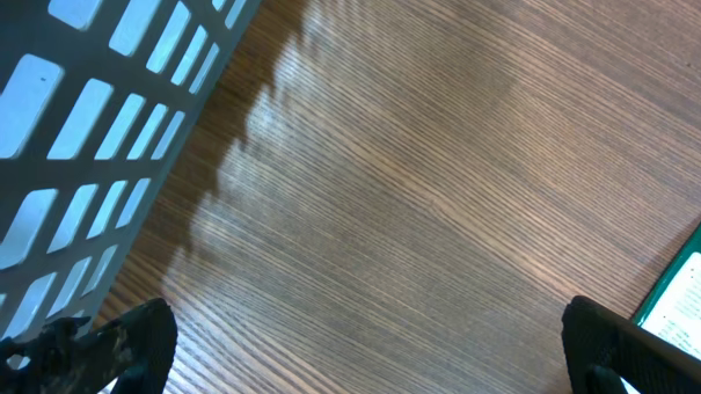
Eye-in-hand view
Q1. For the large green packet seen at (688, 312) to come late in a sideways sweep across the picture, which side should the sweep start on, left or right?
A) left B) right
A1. A)

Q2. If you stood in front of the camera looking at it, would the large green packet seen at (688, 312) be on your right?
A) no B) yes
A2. A)

